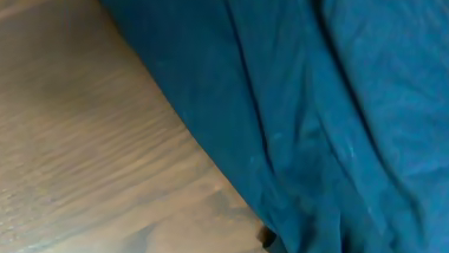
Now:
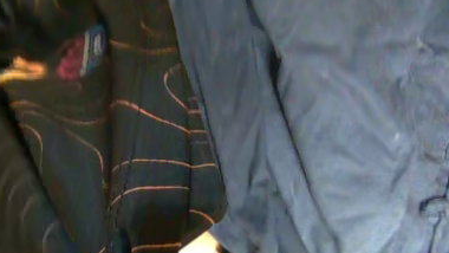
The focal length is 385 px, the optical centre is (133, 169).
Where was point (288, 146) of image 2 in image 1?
[340, 89]
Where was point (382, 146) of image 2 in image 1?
out of view
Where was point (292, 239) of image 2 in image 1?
[356, 208]
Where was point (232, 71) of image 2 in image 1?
[269, 4]
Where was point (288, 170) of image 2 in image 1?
[343, 119]
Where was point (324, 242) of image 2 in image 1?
[398, 212]
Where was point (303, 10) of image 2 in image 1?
out of view
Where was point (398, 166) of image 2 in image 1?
out of view
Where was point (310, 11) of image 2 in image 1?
out of view
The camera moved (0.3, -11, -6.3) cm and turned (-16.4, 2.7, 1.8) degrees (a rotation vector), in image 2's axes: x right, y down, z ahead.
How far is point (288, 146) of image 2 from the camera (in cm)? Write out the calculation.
Same point in image 1: (340, 89)
Lens distortion: small
With the camera's turn undone = (340, 89) rotated by (16.4, -2.7, -1.8) degrees = (334, -40)
Parallax in y = -40 - 146 = -186 px
Pixels from centre = -40 - 169 = -209 px
Depth = (focal length × move down - pixels from centre × move ahead) / parallax = (385 × (-11) - (-209) × (-6.3)) / (-186) = (-4235 - 1316.7) / (-186) = -5551.7 / (-186) = 29.8 cm
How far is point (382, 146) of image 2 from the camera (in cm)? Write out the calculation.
Same point in image 1: out of view, so can't triangulate
Depth ≈ 27.9 cm
